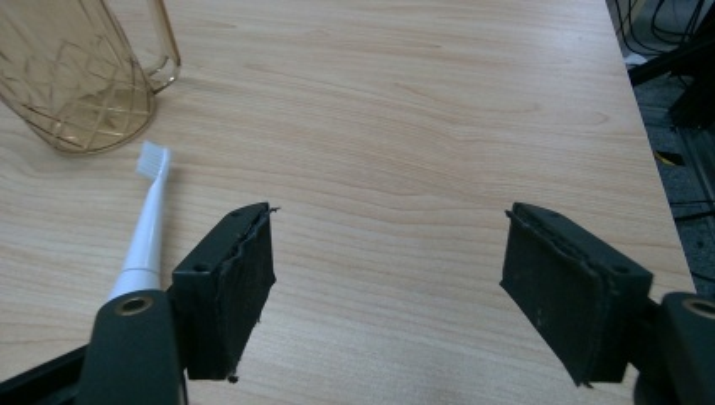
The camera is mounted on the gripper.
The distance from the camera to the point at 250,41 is 302 mm.
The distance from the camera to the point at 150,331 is 58 mm.
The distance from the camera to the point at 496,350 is 150 mm.
